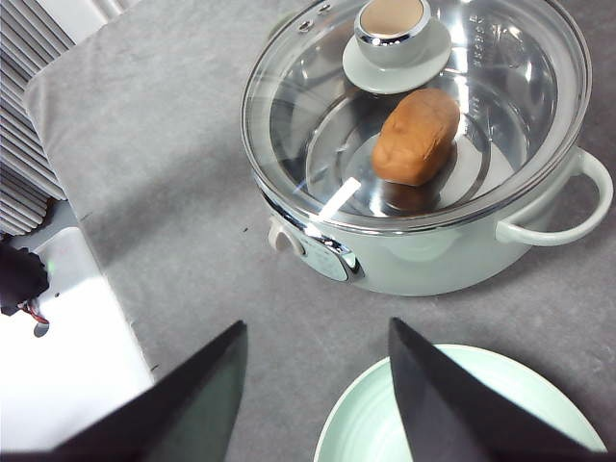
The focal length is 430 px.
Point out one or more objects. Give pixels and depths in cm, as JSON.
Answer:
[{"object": "green plate", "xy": [543, 399], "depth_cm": 30.7}, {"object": "steamer", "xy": [424, 254], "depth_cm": 28.4}, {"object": "orange-brown potato", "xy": [417, 136], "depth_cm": 33.5}]

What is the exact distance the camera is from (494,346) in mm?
346

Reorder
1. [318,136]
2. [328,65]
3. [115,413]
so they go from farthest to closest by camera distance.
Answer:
[318,136], [328,65], [115,413]

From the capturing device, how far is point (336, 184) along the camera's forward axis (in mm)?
417

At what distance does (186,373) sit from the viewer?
3.60 inches

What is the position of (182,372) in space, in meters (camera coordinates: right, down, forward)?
(-0.028, 0.030, 0.093)

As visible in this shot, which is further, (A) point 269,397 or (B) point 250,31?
(B) point 250,31

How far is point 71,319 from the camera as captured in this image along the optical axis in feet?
1.51

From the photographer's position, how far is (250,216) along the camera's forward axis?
18.20 inches

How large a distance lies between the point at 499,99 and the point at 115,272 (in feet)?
1.38

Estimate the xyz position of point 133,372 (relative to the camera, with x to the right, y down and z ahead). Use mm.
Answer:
(-174, 135, 416)

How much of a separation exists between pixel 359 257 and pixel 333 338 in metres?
0.11

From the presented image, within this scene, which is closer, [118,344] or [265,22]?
[118,344]

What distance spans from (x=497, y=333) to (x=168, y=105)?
1.556 feet

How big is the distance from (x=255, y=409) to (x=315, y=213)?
191mm

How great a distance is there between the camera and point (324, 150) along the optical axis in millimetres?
425

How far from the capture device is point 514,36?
1.091 feet

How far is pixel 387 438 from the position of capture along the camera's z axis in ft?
1.09
